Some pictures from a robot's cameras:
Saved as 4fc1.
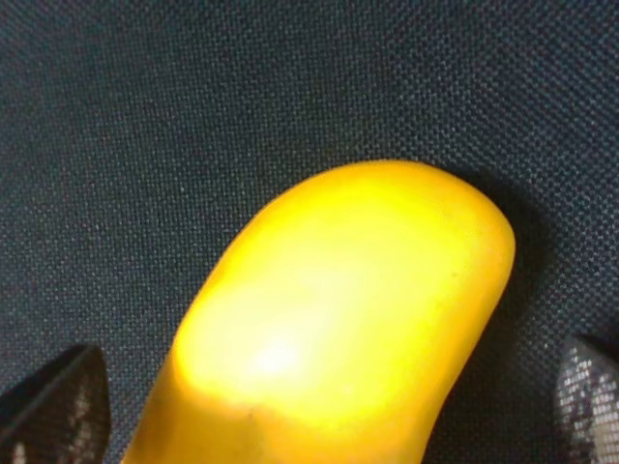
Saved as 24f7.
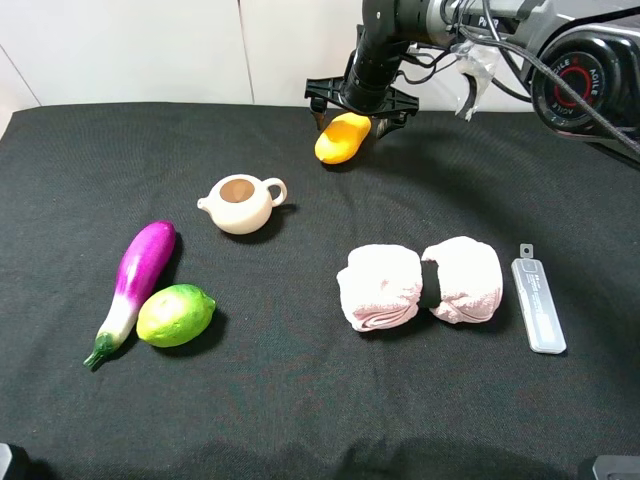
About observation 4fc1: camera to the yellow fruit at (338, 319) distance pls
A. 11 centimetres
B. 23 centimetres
A
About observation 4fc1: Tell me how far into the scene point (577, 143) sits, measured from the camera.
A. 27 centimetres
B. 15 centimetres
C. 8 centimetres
B
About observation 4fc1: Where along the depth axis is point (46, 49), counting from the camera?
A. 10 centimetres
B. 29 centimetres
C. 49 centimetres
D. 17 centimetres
D
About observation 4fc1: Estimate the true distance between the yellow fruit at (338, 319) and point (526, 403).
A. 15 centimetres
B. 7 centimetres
B
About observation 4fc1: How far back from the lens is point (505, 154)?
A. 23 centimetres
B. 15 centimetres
B
